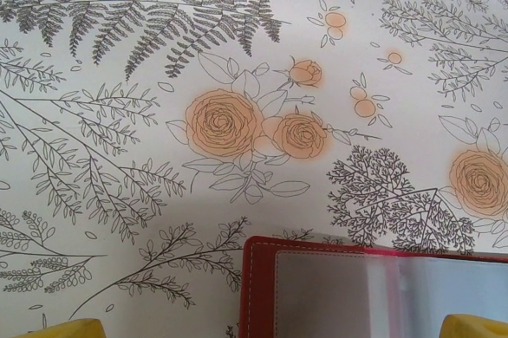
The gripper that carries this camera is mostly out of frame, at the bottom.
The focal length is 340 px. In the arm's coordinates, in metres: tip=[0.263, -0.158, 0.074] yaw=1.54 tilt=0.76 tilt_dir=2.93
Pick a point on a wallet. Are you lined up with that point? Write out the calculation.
Wallet: pixel (339, 327)
Going straight down, the gripper lands at: (251, 324)
Gap right in the picture ≈ 0.039 m
Gap up in the picture ≈ -0.002 m
Picture right, in the arm's axes = (cos(yaw), sin(yaw)) = (cos(1.54), sin(1.54)) = (0.031, 1.000)
Picture up, in the arm's axes = (-sin(yaw), cos(yaw)) = (-1.000, 0.031)
Move = gap right * picture right + gap up * picture up = 0.039 * (0.031, 1.000) + (-0.002) * (-1.000, 0.031) = (0.003, 0.039) m
Goal = tip + move = (0.263, -0.158) + (0.003, 0.039) = (0.266, -0.119) m
Length of the move = sqrt(0.003^2 + 0.039^2) = 0.039 m
Lined up (within 0.02 m)? 0.039 >= 0.02, so no
